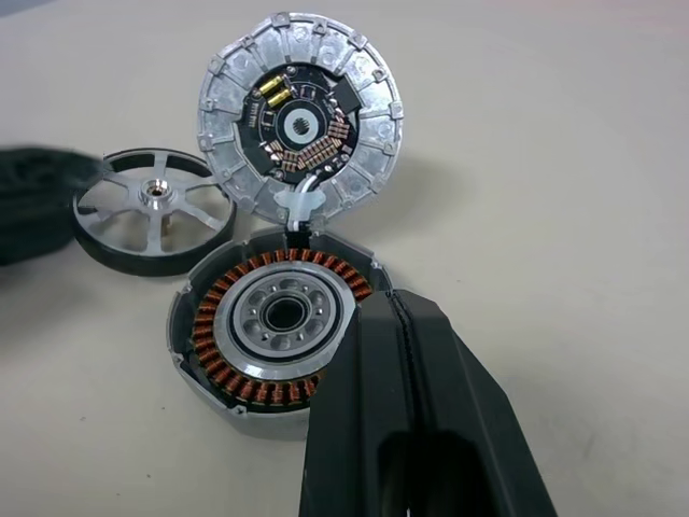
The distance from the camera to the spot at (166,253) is 217 millimetres.
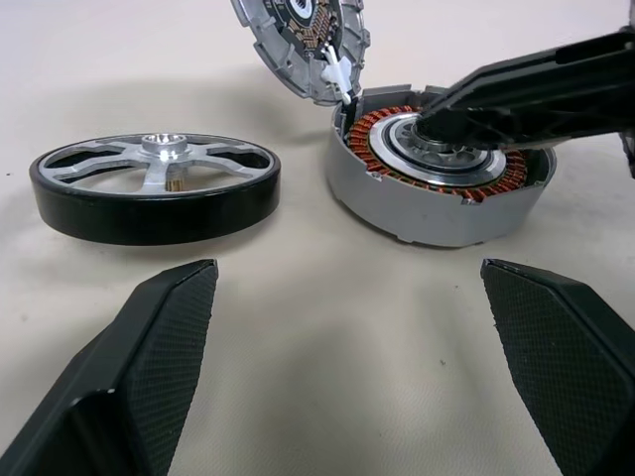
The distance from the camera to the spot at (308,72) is 166 millimetres.
